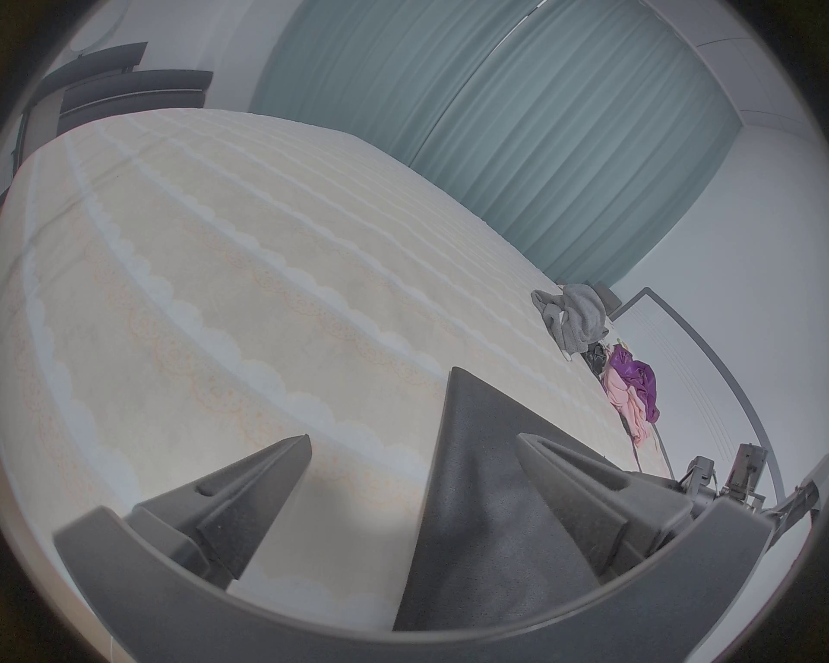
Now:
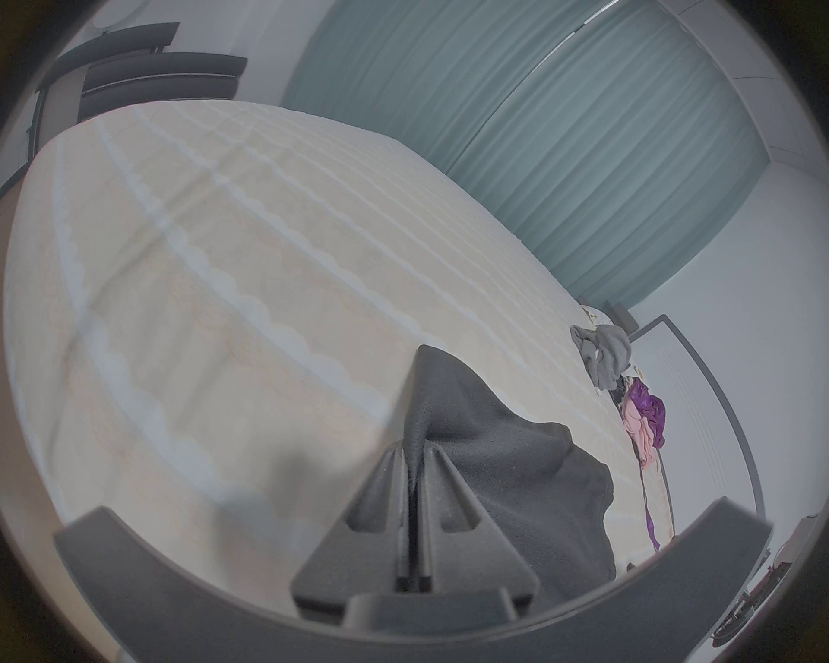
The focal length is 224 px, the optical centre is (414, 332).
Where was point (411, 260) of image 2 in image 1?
[290, 200]
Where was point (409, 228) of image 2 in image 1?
[308, 182]
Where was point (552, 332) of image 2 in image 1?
[499, 289]
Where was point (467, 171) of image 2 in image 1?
[430, 161]
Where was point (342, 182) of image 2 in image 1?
[249, 153]
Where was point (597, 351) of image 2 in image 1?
[562, 312]
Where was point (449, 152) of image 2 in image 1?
[412, 143]
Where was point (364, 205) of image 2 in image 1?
[262, 166]
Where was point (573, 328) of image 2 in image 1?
[534, 292]
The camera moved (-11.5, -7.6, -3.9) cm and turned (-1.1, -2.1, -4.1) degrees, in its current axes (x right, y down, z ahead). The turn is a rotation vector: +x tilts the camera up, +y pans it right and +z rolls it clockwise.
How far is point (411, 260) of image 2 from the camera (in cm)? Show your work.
In image 1: (290, 200)
Lens distortion: too large to triangulate
Estimated depth ≈ 24.6 cm
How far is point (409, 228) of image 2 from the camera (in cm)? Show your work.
In image 1: (308, 182)
Lens distortion: too large to triangulate
Estimated depth ≈ 29.5 cm
